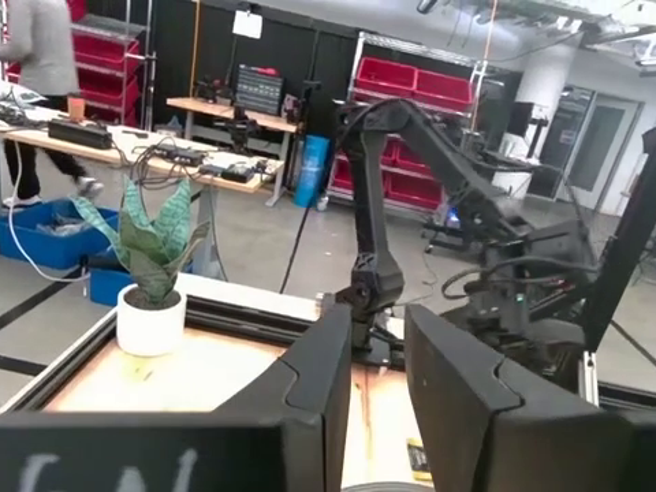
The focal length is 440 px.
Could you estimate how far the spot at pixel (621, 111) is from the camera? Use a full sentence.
The spot at pixel (621, 111) appears at a camera distance of 4639 mm.
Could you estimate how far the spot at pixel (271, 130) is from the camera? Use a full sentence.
The spot at pixel (271, 130) appears at a camera distance of 4363 mm.
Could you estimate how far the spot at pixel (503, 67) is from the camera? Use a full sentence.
The spot at pixel (503, 67) appears at a camera distance of 4632 mm.
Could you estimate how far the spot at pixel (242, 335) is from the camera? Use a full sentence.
The spot at pixel (242, 335) appears at a camera distance of 735 mm.
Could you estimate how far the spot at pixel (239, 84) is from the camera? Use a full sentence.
The spot at pixel (239, 84) appears at a camera distance of 4536 mm.
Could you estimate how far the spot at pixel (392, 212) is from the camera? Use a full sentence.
The spot at pixel (392, 212) appears at a camera distance of 4534 mm.
